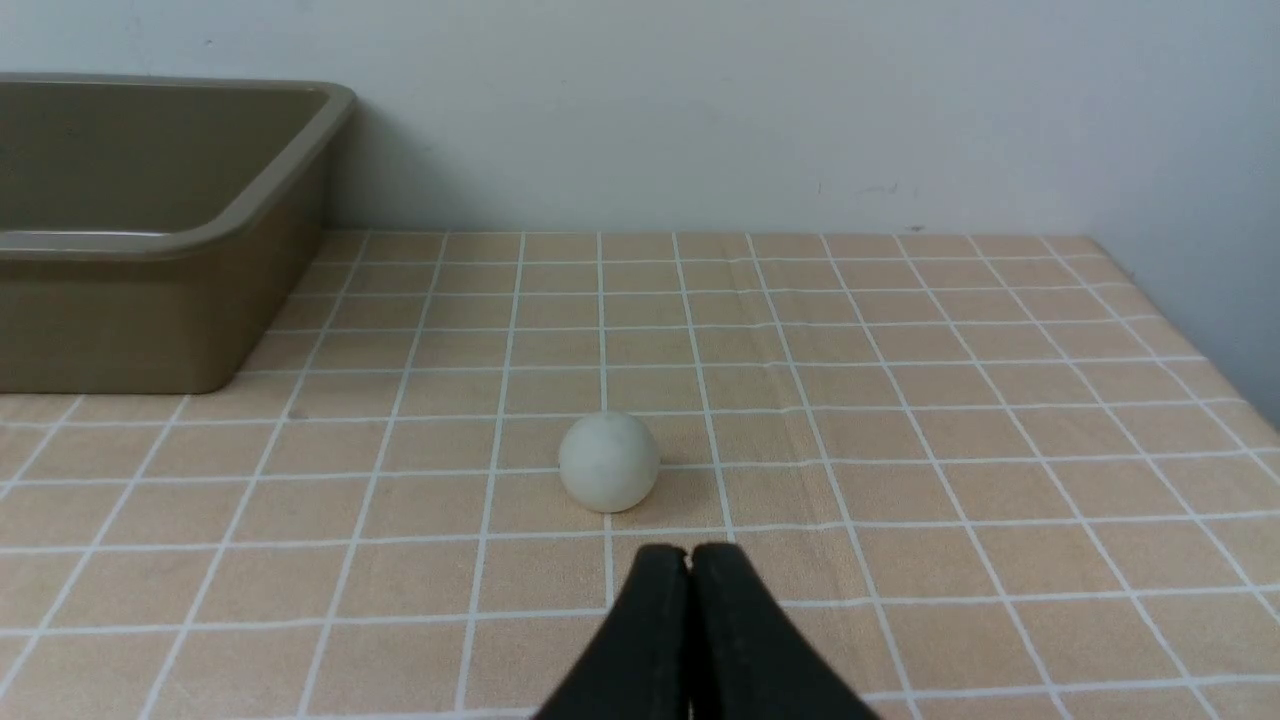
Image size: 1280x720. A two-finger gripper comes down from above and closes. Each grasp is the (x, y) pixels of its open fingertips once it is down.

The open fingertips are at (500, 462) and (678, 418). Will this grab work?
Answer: No

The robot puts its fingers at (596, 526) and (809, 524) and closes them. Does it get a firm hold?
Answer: No

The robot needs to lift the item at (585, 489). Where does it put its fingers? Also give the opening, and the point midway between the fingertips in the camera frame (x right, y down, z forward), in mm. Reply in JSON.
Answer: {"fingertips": [[506, 486], [708, 476]], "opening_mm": 80, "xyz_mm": [-20, 42, 360]}

